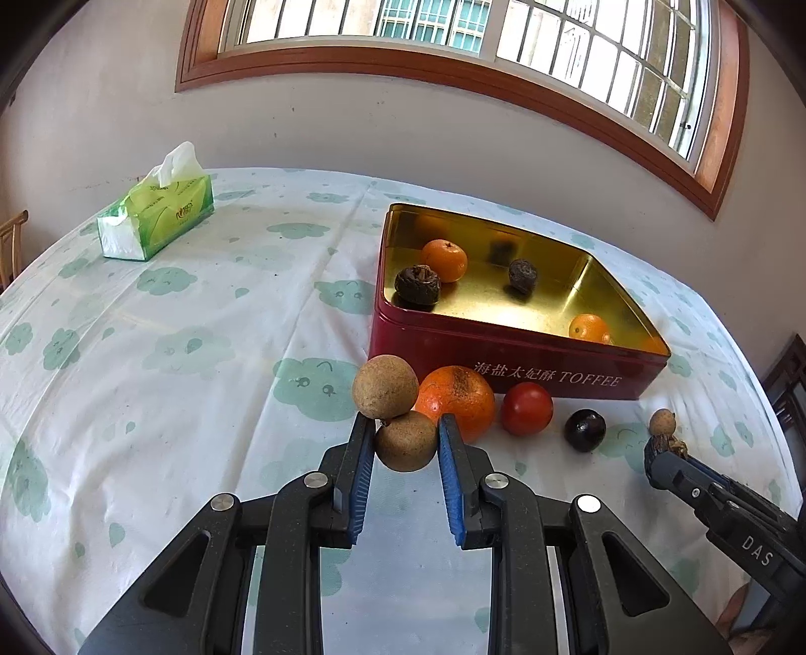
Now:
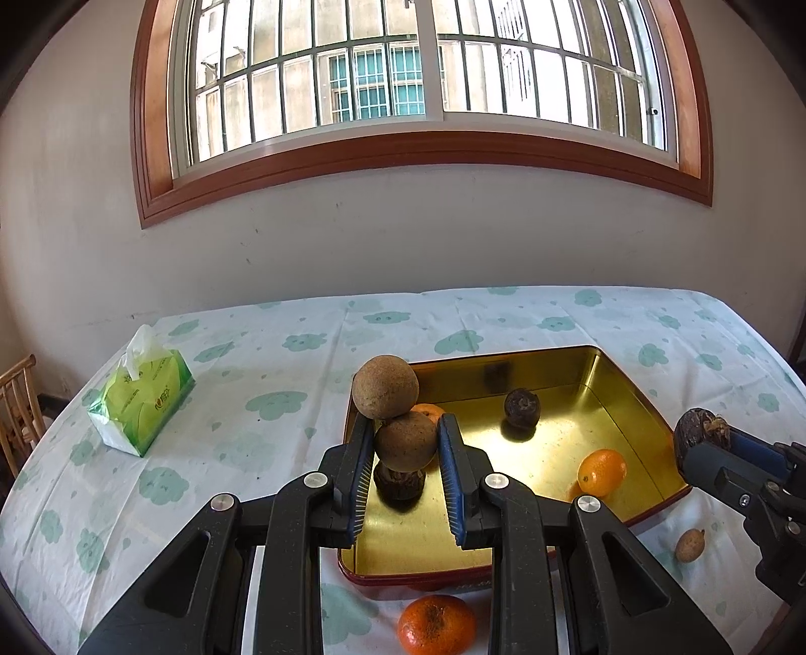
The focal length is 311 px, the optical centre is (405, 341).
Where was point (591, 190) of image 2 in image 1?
[608, 160]
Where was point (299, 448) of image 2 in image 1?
[320, 259]
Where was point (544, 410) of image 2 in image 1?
[538, 291]
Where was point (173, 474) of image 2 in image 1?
[179, 272]
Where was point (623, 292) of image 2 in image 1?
[614, 251]
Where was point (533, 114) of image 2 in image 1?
[575, 84]
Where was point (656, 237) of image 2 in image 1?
[655, 223]
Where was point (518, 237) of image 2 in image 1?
[532, 176]
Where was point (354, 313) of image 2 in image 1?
[375, 189]
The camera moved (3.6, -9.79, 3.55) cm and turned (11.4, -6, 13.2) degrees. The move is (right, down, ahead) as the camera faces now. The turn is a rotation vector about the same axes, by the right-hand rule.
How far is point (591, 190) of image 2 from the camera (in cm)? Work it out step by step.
Match in image 1: (608, 160)
Lens distortion: too large to triangulate
Depth by eye ~ 52.5 cm
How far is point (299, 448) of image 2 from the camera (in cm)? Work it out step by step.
Match in image 1: (320, 259)
Lens distortion: too large to triangulate
Depth by eye ~ 25.3 cm
